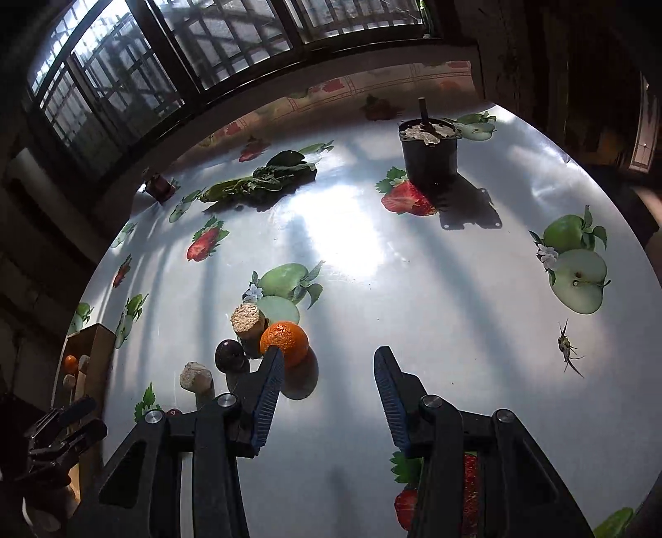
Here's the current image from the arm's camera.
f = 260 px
How far is the spot at pixel 363,330 from me, looking through this camera, in mm? Answer in JSON.
Answer: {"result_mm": 172}
How far does the camera sit from the spot at pixel 379,474, in mm? Answer in JSON.
Answer: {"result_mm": 115}
Work out how far the spot at pixel 207,370 is from the camera's viewpoint. [mm] Answer in JSON.
Answer: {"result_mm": 185}
ok so the spot at pixel 320,446 and the spot at pixel 426,143, which one is further away from the camera in this shot
Answer in JSON.
Answer: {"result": "spot at pixel 426,143"}
For this image, determine the depth of the spot at pixel 276,223. [mm] Answer in JSON.
Answer: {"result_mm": 273}
Find the distance between the spot at pixel 377,142 and the camera. [mm] Answer in JSON.
Answer: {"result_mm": 312}
In three-dimensional space, how far apart are the spot at pixel 363,330 and the spot at pixel 379,474, in mm? Answer in JSON.
Answer: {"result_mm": 97}
